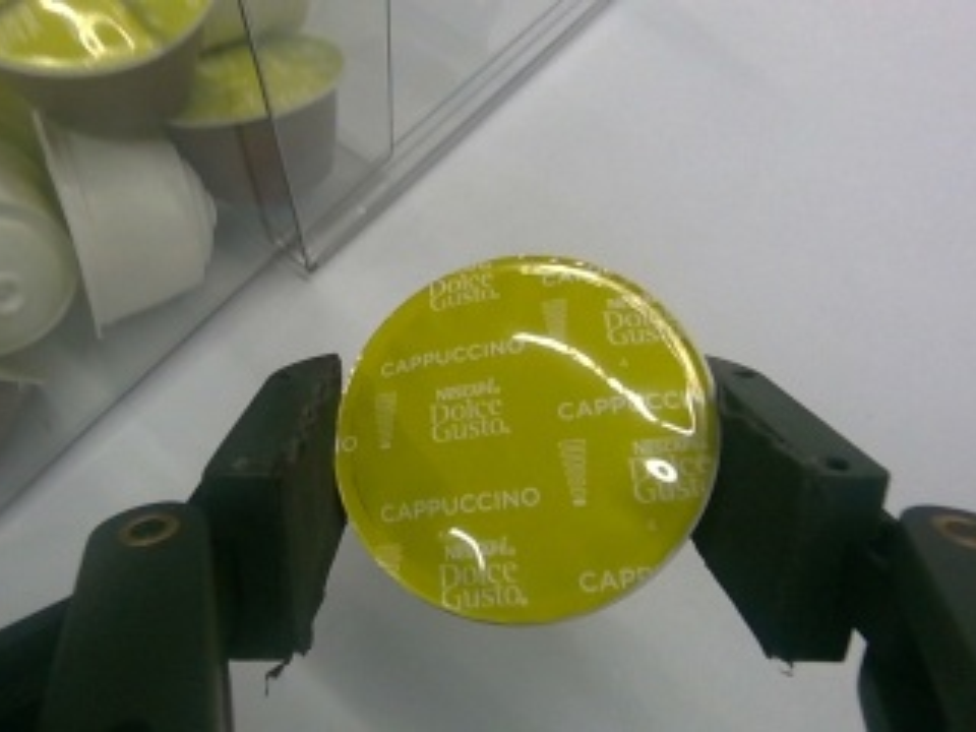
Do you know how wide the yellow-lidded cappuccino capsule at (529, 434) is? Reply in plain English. The width of the yellow-lidded cappuccino capsule at (529, 434) is 4.4 centimetres.
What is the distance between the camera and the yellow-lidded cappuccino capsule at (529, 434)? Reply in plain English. The range from the camera to the yellow-lidded cappuccino capsule at (529, 434) is 7.5 centimetres.
